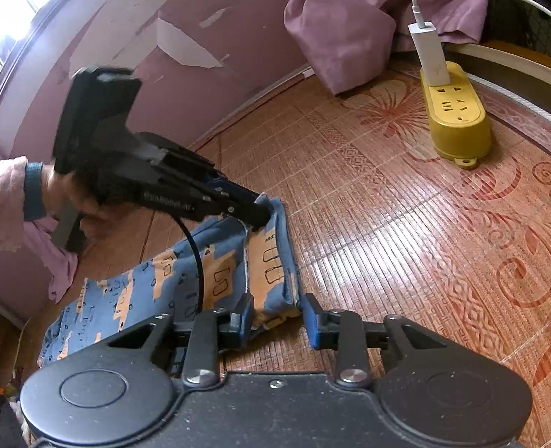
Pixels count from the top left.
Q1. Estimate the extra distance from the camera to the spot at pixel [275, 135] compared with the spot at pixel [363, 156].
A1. The spot at pixel [275, 135] is farther by 0.132 metres.

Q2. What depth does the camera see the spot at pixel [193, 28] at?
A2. Its depth is about 0.427 metres.

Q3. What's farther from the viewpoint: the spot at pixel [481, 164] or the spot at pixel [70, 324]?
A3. The more distant is the spot at pixel [70, 324].

